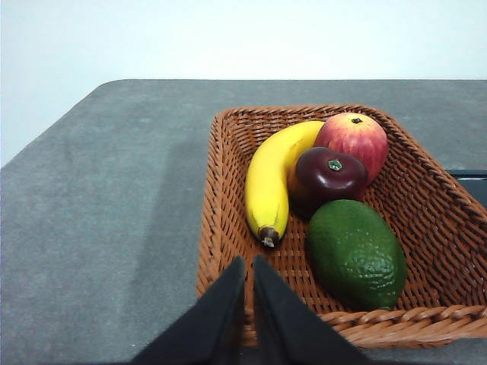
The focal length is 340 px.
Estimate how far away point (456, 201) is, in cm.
25.5
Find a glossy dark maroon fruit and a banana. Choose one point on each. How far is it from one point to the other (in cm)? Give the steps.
Glossy dark maroon fruit: pixel (331, 174), depth ~ 27.0 cm
Banana: pixel (270, 179), depth ~ 29.5 cm
Difference in the image plane ~ 4.6 cm
Depth difference = 29.5 - 27.0 = 2.5 cm
Straight-line distance = sqrt(difference in the image plane**2 + depth difference**2) = sqrt(4.6**2 + 2.5**2) = 5.2 cm
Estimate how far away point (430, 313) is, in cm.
17.0
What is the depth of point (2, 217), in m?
0.33
